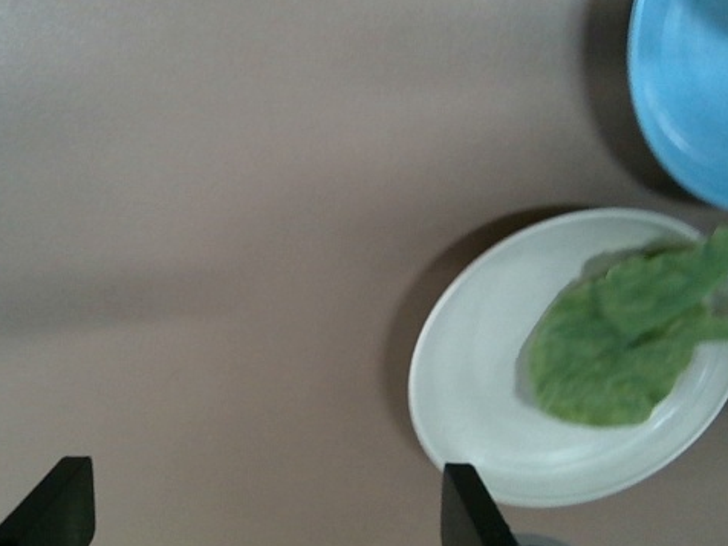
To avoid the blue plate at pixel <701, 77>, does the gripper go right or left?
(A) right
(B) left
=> (B)
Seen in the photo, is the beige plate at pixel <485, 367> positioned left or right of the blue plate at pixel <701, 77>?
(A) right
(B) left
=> (B)
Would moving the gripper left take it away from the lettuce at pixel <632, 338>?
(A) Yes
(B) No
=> (A)
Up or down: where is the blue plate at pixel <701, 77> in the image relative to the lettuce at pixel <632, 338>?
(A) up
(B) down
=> (A)
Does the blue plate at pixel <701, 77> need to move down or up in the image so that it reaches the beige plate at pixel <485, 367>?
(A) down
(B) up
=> (A)
